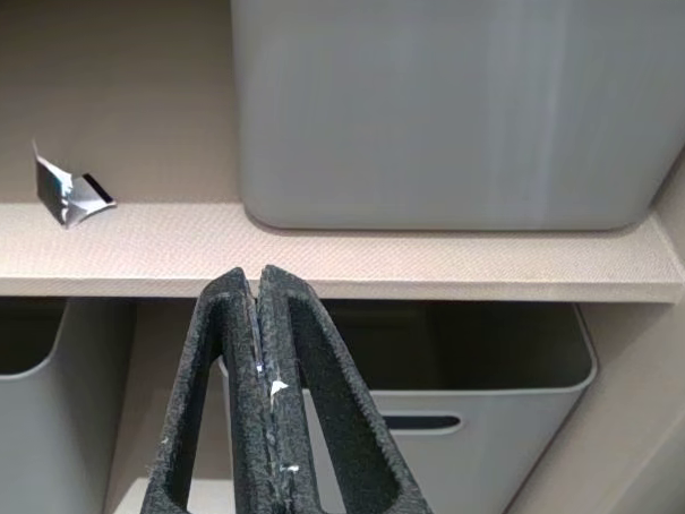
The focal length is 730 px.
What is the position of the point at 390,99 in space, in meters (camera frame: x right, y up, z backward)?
(0.020, 0.075, -0.370)

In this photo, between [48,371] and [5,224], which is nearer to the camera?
[5,224]

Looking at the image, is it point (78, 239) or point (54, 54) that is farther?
point (54, 54)

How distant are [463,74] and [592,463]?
0.314 metres

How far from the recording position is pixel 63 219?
41.8 cm

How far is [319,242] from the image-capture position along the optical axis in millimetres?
432

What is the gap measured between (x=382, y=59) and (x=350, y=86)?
0.064 ft

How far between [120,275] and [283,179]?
0.105 m

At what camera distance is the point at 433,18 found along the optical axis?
0.343m

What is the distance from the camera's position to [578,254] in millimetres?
449

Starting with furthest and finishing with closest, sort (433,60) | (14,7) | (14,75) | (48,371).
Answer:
(14,7)
(14,75)
(48,371)
(433,60)

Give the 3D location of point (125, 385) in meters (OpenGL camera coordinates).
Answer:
(-0.243, -0.143, -0.791)

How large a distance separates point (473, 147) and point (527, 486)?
0.364 metres

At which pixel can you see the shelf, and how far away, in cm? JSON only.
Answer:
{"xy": [101, 247], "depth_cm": 41.5}

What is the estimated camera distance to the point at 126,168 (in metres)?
0.468

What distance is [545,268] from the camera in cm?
44.0

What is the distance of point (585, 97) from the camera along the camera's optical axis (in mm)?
385

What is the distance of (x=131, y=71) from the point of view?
55.5cm
